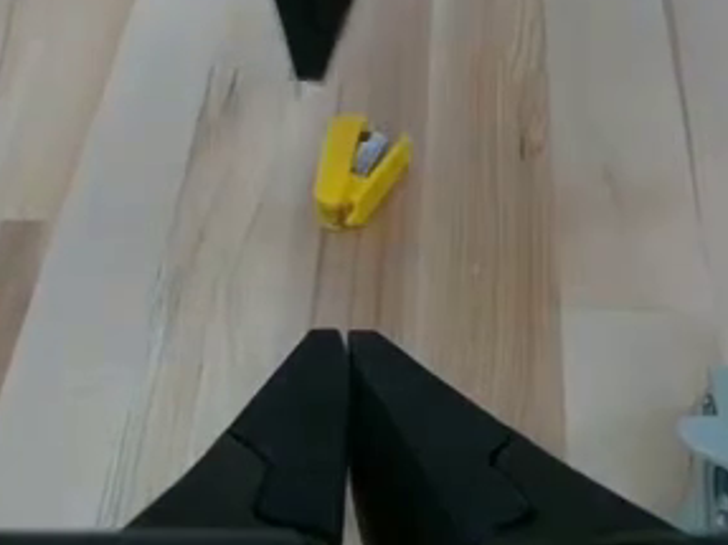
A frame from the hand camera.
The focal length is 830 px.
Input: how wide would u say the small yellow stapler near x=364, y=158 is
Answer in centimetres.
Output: Probably around 2.6cm.
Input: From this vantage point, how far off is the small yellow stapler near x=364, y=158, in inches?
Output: About 11.0in.
